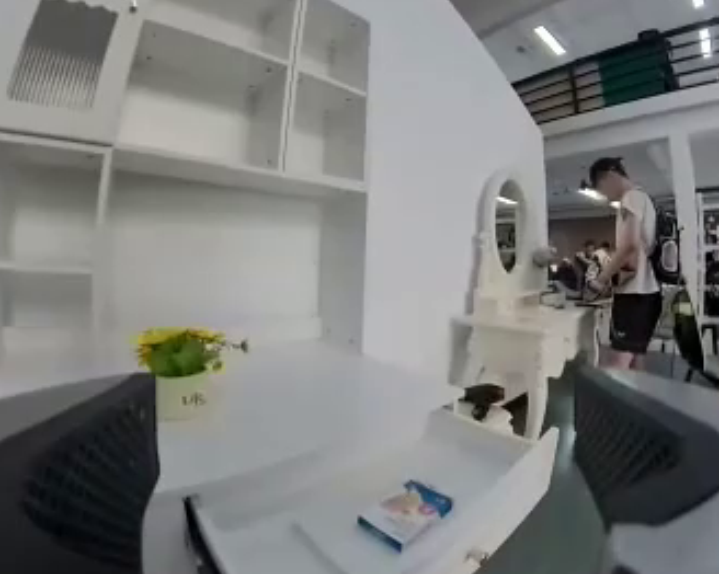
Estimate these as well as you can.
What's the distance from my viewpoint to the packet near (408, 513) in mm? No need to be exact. About 497 millimetres.
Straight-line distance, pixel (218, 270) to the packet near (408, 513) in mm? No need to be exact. About 808 millimetres.
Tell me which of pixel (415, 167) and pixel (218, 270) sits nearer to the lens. Pixel (218, 270).
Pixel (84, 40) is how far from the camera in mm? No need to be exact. About 449 millimetres.
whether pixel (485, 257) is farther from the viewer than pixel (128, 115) Yes.
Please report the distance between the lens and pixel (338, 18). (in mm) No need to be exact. About 892 millimetres.
